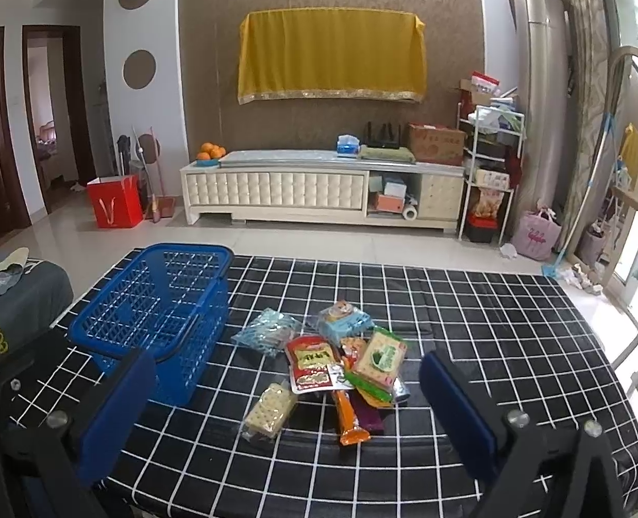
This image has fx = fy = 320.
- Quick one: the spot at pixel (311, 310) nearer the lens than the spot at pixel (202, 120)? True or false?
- true
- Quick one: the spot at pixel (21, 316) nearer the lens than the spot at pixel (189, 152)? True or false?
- true
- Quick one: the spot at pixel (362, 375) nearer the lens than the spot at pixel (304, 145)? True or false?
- true
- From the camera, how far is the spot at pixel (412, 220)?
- Depth: 6.0 feet.
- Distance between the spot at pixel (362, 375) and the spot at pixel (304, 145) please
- Close to 6.1 feet.
